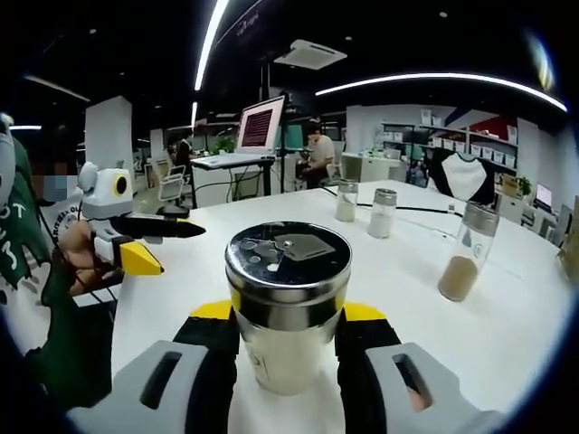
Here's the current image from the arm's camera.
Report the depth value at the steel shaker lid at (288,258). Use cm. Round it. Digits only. 7
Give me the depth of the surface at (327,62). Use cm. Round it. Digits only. 238
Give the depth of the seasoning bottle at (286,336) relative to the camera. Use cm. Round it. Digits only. 6
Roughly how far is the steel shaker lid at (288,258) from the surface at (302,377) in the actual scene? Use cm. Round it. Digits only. 8
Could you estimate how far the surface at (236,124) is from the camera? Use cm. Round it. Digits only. 479
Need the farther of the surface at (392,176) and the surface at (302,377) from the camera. surface at (392,176)
